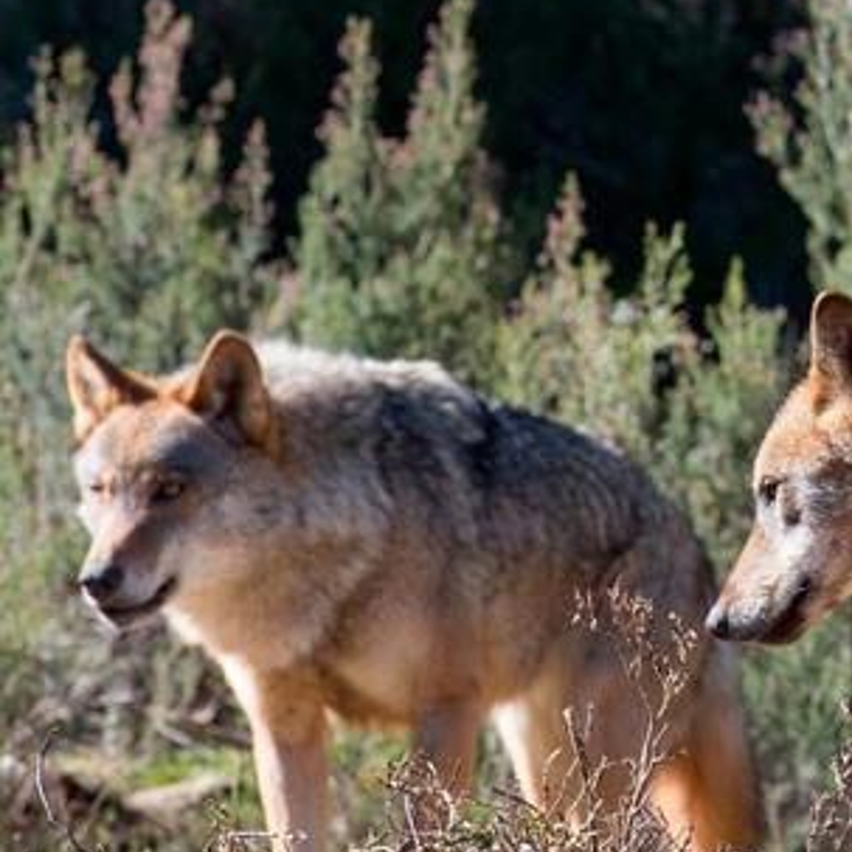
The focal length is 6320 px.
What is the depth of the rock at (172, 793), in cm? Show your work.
Endpoints: (128, 808), (235, 779)
True span ≈ 32.0 cm
Span in the image = √((235 - 128)² + (808 - 779)²) = 111 px
Distance = focal length · true span / span in the image = 6320 · 32.0 / 111 = 1822.0 cm
